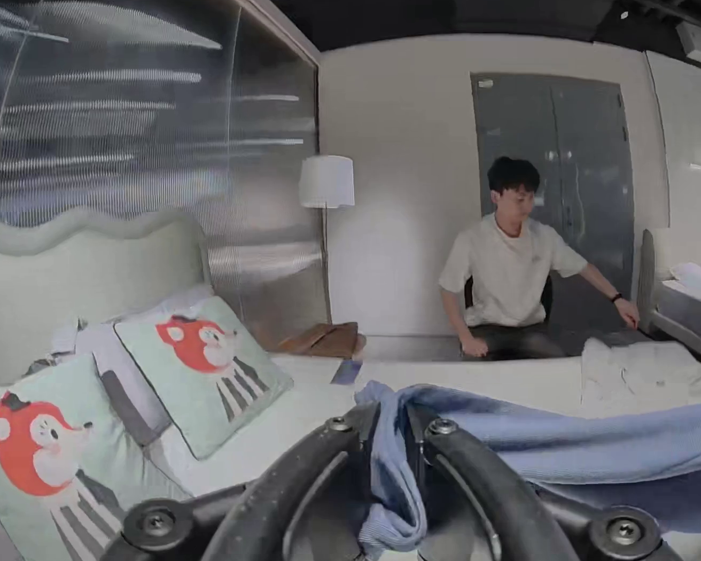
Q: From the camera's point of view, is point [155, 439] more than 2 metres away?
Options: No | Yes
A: No
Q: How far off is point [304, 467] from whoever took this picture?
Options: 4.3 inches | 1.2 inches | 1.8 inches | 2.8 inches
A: 2.8 inches
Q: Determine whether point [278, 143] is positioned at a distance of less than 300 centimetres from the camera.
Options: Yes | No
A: Yes
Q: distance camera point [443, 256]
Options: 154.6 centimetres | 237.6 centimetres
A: 237.6 centimetres
